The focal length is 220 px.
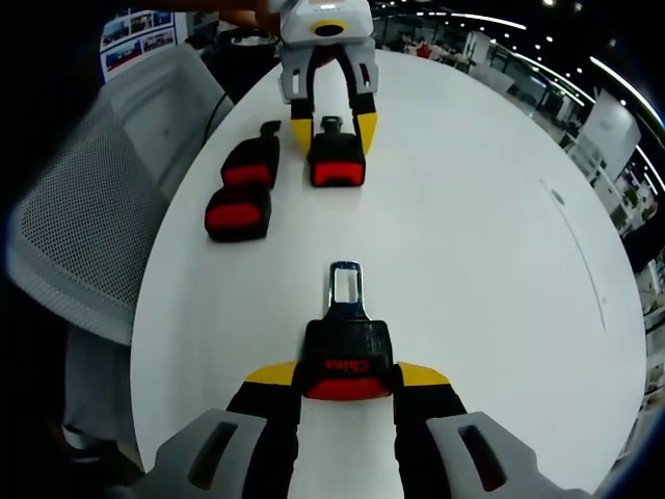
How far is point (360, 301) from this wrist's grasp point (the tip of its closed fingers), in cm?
4.1

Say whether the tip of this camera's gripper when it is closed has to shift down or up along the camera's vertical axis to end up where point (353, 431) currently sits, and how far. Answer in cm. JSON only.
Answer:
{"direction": "down", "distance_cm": 5.1}

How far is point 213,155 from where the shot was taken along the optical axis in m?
0.238

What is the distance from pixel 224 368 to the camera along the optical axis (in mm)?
125

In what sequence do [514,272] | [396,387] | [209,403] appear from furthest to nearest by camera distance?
[514,272] > [209,403] > [396,387]

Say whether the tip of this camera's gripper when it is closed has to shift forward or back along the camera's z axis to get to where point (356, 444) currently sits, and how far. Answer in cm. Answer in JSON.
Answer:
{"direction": "back", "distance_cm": 2.0}

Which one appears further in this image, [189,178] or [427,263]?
[189,178]

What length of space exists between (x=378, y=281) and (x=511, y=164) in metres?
0.366

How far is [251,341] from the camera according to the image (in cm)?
13.7

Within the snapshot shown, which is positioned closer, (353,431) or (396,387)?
(396,387)

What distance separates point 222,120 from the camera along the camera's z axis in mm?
314

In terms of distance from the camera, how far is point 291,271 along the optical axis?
164 mm

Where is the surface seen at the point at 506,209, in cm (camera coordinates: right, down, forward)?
(21.6, -6.3, 22.0)

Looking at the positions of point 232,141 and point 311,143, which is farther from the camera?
point 232,141

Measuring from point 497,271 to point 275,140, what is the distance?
264mm

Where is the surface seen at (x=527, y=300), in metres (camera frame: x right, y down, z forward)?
(0.191, 0.043, 0.160)

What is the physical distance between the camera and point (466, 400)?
11.9 centimetres

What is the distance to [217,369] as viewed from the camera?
0.406ft

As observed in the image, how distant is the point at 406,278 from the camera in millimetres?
167

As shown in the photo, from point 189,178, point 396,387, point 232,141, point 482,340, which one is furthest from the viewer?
point 232,141

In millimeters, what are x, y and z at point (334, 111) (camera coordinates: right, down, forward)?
(-9, -240, 305)

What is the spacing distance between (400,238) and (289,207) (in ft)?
0.340

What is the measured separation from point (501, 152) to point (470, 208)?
0.243 meters

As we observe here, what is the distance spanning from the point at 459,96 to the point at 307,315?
2.464ft

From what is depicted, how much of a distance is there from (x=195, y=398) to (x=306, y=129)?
0.258m

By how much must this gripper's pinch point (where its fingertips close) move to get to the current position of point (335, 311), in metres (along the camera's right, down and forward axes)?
(-0.007, -0.027, 0.018)

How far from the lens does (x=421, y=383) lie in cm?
8.2
